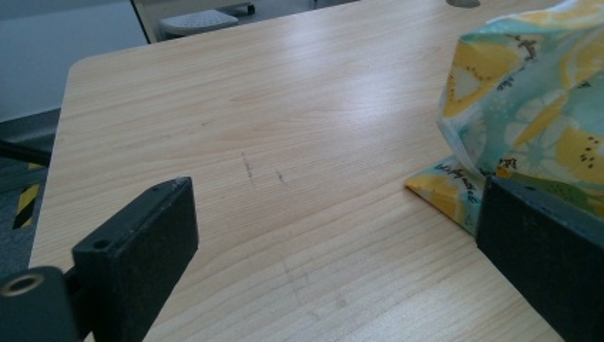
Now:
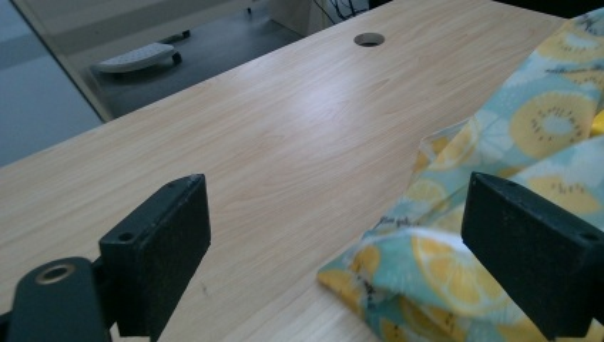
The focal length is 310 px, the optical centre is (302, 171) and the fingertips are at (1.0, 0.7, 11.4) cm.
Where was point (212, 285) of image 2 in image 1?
[289, 175]
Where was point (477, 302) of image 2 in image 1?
out of view
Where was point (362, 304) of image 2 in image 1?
[461, 197]
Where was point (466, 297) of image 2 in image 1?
out of view
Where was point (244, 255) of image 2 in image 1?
[324, 155]
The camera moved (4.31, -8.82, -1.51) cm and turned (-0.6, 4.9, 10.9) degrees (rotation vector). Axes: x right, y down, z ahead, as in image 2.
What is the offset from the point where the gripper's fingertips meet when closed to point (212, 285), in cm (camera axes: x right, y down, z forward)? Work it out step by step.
Same point in image 1: (289, 175)
Lens distortion: small
With the camera's turn undone = (289, 175) rotated by (0.6, -4.9, -10.9) degrees = (263, 177)
Parallax in y = 177 - 285 = -108 px
Pixels from centre = 177 - 171 = 6 px
Depth = (focal length * move down - pixels from centre * move ahead) / parallax = (310 * (-8.82) - 6 * (-1.51)) / (-108) = (-2734.2 - (-9.06)) / (-108) = -2725.14 / (-108) = 25.2 cm
Right of the camera = (x - centre x) * depth / focal length = (212 - 302) * 25.2 / 310 = -7.3 cm
Down from the camera = (y - centre y) * depth / focal length = (285 - 171) * 25.2 / 310 = 9.3 cm
From the fingertips = (right, down, depth) - fingertips = (-7.3, 9.3, 25.2) - (1.0, 0.7, 11.4) = (-8.3, 8.6, 13.8) cm
Between the fingers? no
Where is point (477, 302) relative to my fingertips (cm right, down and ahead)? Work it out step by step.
Same point in image 1: out of view, so can't triangulate
Depth ≈ 14.7 cm
Right of the camera = (x - centre x) * depth / focal length = (477 - 302) * 14.7 / 310 = 8.3 cm
Down from the camera = (y - centre y) * depth / focal length = (302 - 171) * 14.7 / 310 = 6.2 cm
From the fingertips = (right, down, depth) - fingertips = (8.3, 6.2, 14.7) - (1.0, 0.7, 11.4) = (7.3, 5.5, 3.3) cm
Between the fingers? no
